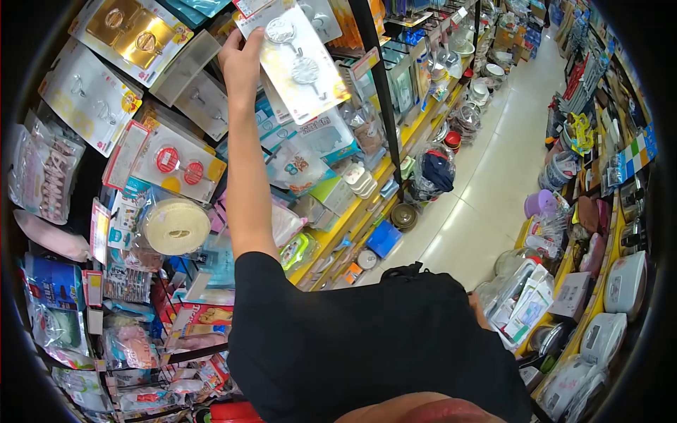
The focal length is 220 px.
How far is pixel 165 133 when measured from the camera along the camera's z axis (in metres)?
0.269

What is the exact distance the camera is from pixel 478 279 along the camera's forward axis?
48.33 inches

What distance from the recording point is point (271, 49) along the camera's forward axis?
0.772 feet

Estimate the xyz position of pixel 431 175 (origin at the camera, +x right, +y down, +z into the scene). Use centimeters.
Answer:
(53.5, -19.8, 108.1)

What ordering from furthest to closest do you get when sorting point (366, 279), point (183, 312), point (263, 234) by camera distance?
1. point (366, 279)
2. point (183, 312)
3. point (263, 234)

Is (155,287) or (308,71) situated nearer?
(308,71)

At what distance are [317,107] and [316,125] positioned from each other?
11.51 inches

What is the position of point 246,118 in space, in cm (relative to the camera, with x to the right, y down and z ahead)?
(-12.4, -13.4, 27.3)

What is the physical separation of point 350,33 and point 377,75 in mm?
147

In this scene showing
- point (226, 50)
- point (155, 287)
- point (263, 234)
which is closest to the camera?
point (226, 50)

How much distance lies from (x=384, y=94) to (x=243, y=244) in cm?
56.3

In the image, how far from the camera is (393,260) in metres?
1.565

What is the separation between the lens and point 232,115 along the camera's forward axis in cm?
26.0

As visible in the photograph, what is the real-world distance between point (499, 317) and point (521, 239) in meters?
0.784

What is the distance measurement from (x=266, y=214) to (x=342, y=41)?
0.505m

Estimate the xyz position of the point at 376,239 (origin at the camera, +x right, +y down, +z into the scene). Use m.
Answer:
(0.277, 0.175, 1.348)

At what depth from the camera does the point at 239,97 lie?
9.74 inches

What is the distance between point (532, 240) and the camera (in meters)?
0.960

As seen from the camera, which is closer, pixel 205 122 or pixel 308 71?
pixel 308 71

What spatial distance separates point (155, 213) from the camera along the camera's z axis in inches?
11.16

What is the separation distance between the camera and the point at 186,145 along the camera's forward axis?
318mm

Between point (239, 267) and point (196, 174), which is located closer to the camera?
point (239, 267)

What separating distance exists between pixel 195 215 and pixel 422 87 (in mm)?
895
